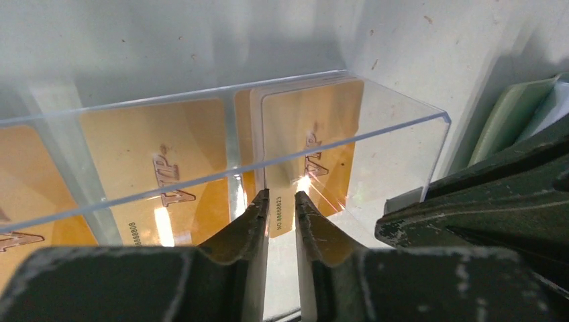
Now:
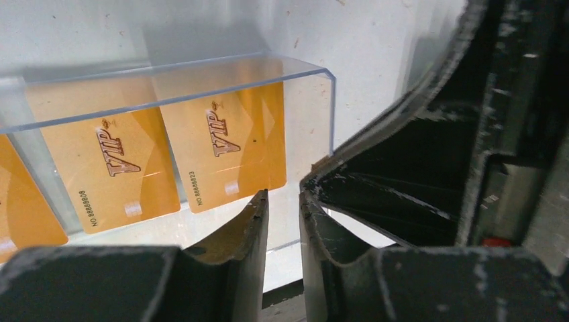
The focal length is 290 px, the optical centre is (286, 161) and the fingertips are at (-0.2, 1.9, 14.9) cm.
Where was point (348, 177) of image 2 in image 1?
[445, 230]
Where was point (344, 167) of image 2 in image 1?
[442, 219]
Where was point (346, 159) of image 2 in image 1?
[449, 214]
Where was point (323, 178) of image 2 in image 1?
[411, 224]
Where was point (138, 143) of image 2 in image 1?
[197, 170]
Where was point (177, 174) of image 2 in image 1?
[232, 202]
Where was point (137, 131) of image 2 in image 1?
[197, 158]
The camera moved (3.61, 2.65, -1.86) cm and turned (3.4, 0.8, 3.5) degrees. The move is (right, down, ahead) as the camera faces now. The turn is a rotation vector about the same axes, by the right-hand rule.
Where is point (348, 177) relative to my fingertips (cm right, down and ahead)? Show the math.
Same point in image 1: (445, 230)
Lens distortion: small
Corrected for the turn = (445, 230) rotated by (-3.4, -0.8, -3.5) degrees = (447, 238)
Parallax in x = 447 - 348 = 99 px
Pixels from centre = 447 - 286 = 161 px
Depth = (focal length × move right - pixels from centre × move ahead) / parallax = (290 × 3.61 - 161 × (-1.86)) / 99 = (1046.9 - (-299.46)) / 99 = 1346.36 / 99 = 13.6 cm
Right of the camera = (x - centre x) × depth / focal length = (348 - 286) × 13.6 / 290 = 2.9 cm
Down from the camera = (y - centre y) × depth / focal length = (177 - 161) × 13.6 / 290 = 0.8 cm
Offset = (right, down, depth) - fingertips = (2.9, 0.8, 13.6) - (-0.2, 1.9, 14.9) = (3.1, -1.1, -1.3) cm
If I closed now, would that point be between the fingertips? maybe
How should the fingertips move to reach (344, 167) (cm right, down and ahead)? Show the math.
Same point in image 1: (442, 219)
Lens distortion: small
Corrected for the turn = (442, 219) rotated by (-3.4, -0.8, -3.5) degrees = (443, 227)
Parallax in x = 443 - 344 = 99 px
Pixels from centre = 443 - 286 = 157 px
Depth = (focal length × move right - pixels from centre × move ahead) / parallax = (290 × 3.61 - 157 × (-1.86)) / 99 = (1046.9 - (-292.02)) / 99 = 1338.92 / 99 = 13.5 cm
Right of the camera = (x - centre x) × depth / focal length = (344 - 286) × 13.5 / 290 = 2.7 cm
Down from the camera = (y - centre y) × depth / focal length = (167 - 161) × 13.5 / 290 = 0.3 cm
Offset = (right, down, depth) - fingertips = (2.7, 0.3, 13.5) - (-0.2, 1.9, 14.9) = (2.9, -1.6, -1.4) cm
If I closed now, would that point be between the fingertips? no
